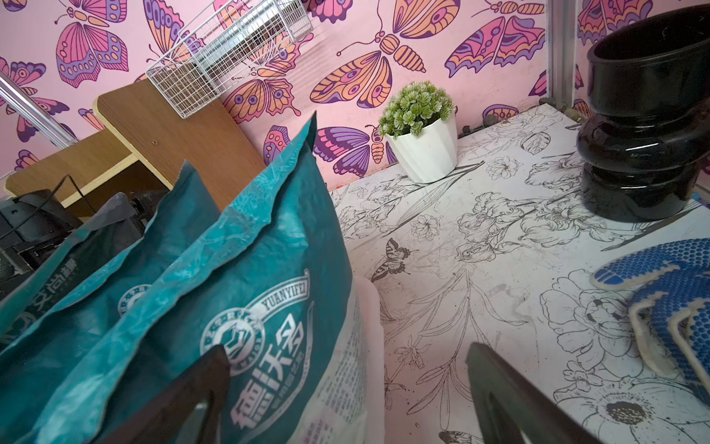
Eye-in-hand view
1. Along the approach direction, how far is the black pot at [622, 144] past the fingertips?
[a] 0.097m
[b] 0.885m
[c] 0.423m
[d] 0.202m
[d]
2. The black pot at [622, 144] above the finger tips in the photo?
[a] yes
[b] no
[a]
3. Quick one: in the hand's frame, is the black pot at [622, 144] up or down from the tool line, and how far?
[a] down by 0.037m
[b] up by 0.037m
[b]
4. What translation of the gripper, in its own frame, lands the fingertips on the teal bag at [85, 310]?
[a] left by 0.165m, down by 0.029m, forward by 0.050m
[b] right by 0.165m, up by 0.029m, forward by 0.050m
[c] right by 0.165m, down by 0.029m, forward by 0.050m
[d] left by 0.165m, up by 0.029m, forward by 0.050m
[a]
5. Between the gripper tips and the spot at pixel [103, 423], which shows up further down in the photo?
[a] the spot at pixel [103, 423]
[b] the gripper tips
[a]
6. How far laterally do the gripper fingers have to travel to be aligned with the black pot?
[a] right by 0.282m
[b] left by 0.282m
[a]
